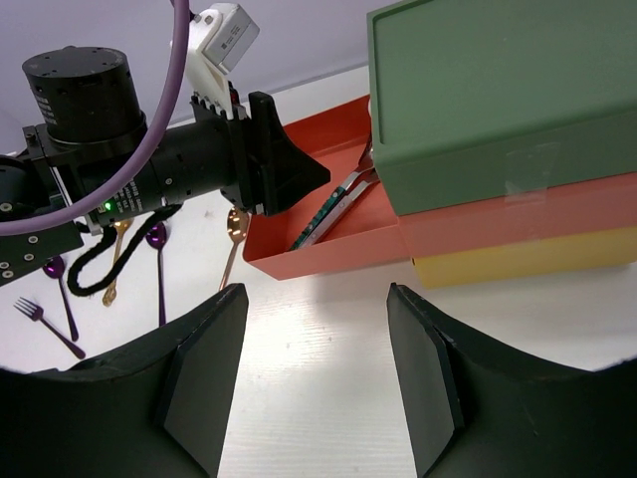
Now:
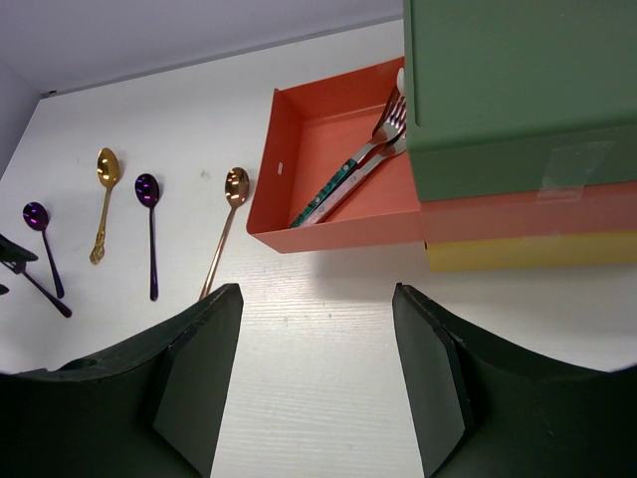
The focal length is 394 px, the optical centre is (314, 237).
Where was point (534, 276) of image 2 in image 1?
[525, 285]
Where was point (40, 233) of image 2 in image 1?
[56, 281]
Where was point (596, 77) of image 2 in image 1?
[536, 88]
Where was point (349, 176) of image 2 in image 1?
[339, 203]
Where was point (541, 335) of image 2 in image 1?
[537, 342]
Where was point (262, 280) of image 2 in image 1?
[264, 309]
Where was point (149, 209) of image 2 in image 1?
[157, 251]
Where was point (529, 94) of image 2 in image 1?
[479, 107]
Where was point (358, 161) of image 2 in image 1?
[346, 188]
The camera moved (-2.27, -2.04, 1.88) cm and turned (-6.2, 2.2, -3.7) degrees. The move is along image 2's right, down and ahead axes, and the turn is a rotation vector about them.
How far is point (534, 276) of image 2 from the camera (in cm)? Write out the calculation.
Same point in image 1: (525, 285)
Lens distortion: small
With the camera's turn undone = (525, 285) rotated by (6.2, -2.2, 3.7) degrees = (502, 254)
Parallax in x = 502 - 534 = -32 px
Pixels from centre = 502 - 314 = 188 px
Depth = (focal length * move right - pixels from centre * move ahead) / parallax = (394 * (-2.27) - 188 * 1.88) / (-32) = (-894.38 - 353.44) / (-32) = -1247.82 / (-32) = 39.0 cm
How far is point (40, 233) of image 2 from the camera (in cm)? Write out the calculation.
Same point in image 1: (56, 281)
Lens distortion: small
With the camera's turn undone = (56, 281) rotated by (6.2, -2.2, 3.7) degrees = (34, 221)
Parallax in y = 221 - 233 = -12 px
Pixels from centre = 221 - 237 = -16 px
Depth = (focal length * move down - pixels from centre * move ahead) / parallax = (394 * (-2.04) - (-16) * 1.88) / (-12) = (-803.76 - (-30.08)) / (-12) = -773.68 / (-12) = 64.5 cm
